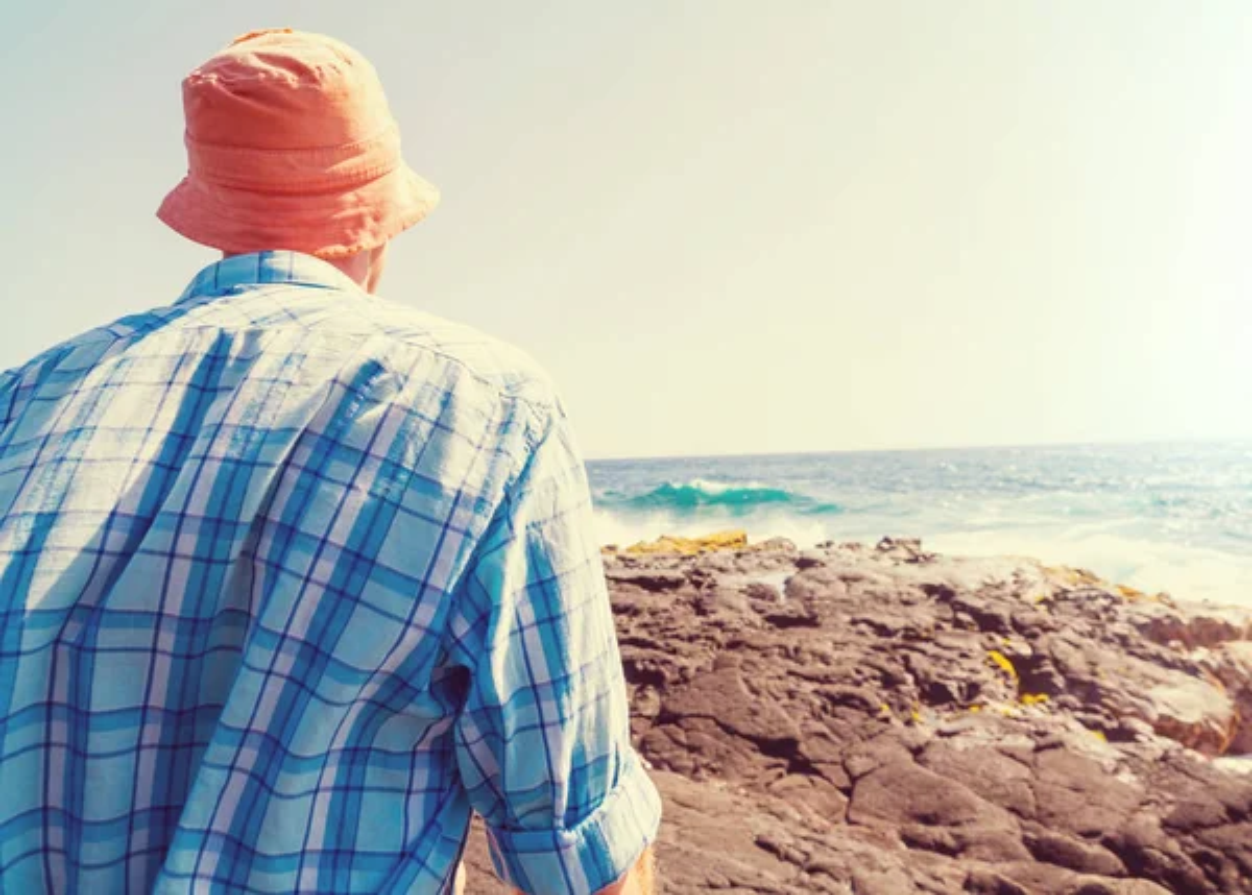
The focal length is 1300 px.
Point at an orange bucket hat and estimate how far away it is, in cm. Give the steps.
Location: (293, 151)
Opposite edges: (184, 107), (432, 207)
Apparent size = √((432 − 184)² + (207 − 107)²) = 267 px
Physical size ≈ 27.7 cm
Distance = focal length × physical size ÷ apparent size = 1300 × 27.7 ÷ 267 = 134.9 cm
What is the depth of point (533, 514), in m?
1.155
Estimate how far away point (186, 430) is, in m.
1.172
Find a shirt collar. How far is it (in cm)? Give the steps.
Location: (266, 274)
Opposite edges: (190, 282), (351, 278)
Apparent size = √((351 − 190)² + (282 − 278)²) = 161 px
Physical size ≈ 16.1 cm
Distance = focal length × physical size ÷ apparent size = 1300 × 16.1 ÷ 161 = 130.0 cm
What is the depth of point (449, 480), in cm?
113.8
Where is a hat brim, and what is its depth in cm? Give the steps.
Location: (299, 215)
Opposite edges: (161, 220), (432, 209)
Apparent size = √((432 − 161)² + (220 − 209)²) = 271 px
Physical size ≈ 28.4 cm
Distance = focal length × physical size ÷ apparent size = 1300 × 28.4 ÷ 271 = 136.2 cm
